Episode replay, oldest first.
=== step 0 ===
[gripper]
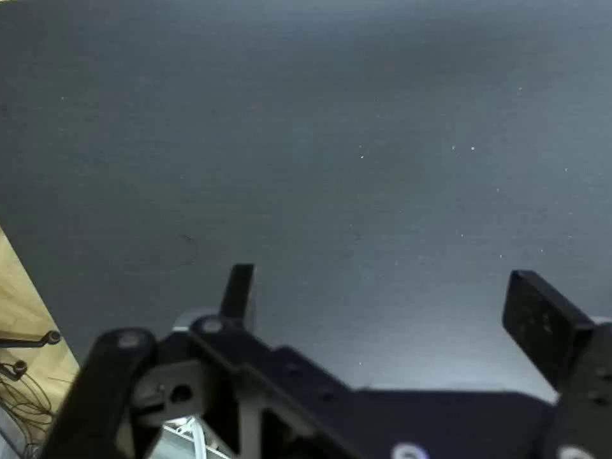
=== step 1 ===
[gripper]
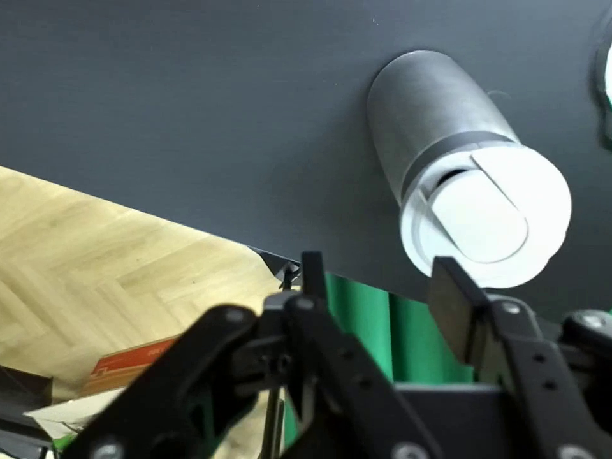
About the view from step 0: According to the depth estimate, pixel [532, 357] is 14.6 centimeters from the camera.
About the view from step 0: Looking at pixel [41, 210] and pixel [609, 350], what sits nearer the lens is pixel [609, 350].
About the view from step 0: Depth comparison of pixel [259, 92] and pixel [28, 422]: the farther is pixel [28, 422].
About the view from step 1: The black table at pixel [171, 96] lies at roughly 46.5 centimeters from the camera.
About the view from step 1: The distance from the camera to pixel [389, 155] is 33.9 centimeters.
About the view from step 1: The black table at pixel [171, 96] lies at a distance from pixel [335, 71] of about 16.4 centimeters.
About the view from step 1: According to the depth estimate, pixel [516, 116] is 46.3 centimeters from the camera.
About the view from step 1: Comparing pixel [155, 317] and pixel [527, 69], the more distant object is pixel [155, 317].
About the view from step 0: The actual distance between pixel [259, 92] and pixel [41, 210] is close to 39.8 centimeters.
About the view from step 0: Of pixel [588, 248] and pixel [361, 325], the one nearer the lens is pixel [588, 248].
